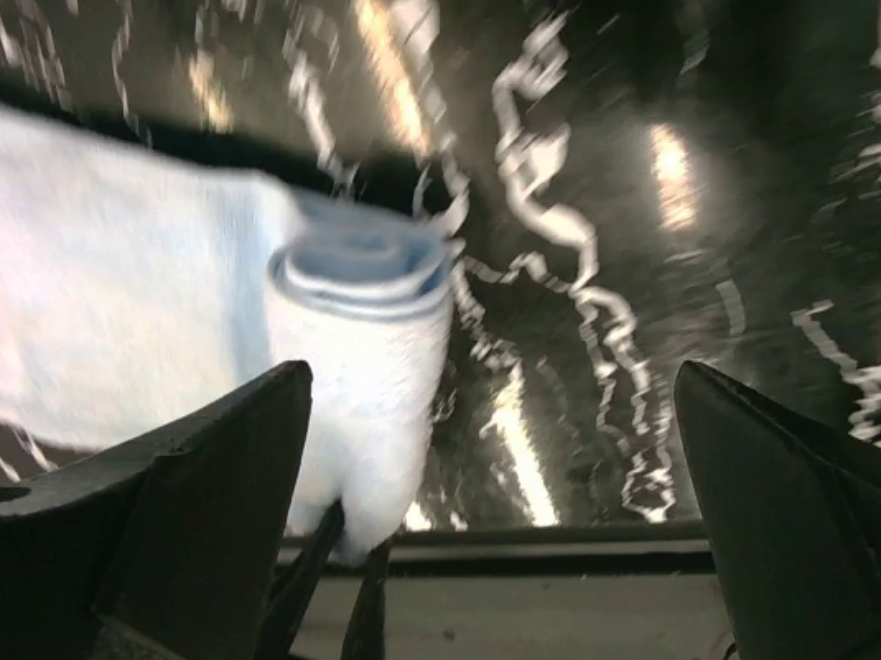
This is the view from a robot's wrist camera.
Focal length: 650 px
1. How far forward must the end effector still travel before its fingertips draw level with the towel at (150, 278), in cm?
The towel at (150, 278): 9.6 centimetres.
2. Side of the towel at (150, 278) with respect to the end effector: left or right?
Should be left.
